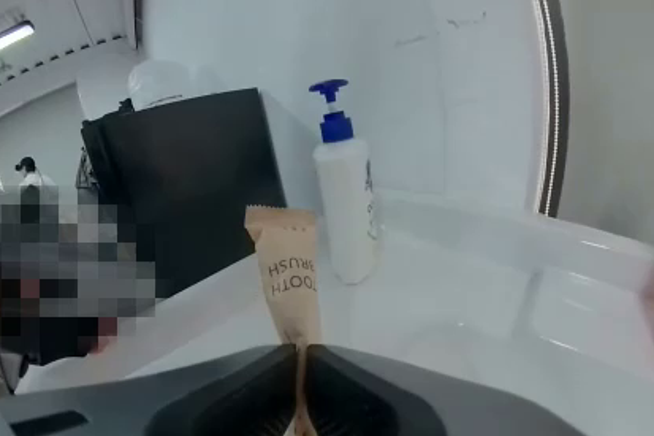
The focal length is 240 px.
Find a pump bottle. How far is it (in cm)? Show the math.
Position in the image: (347, 206)
Edges: (318, 185), (369, 178)
Apparent size = √((369 - 318)² + (185 - 178)²) = 51 px
Real size ≈ 4.7 cm
Depth = focal length × real size / apparent size = 240 × 4.7 / 51 = 22.1 cm
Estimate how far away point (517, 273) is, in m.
0.189
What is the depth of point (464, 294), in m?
0.194
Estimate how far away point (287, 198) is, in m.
0.642
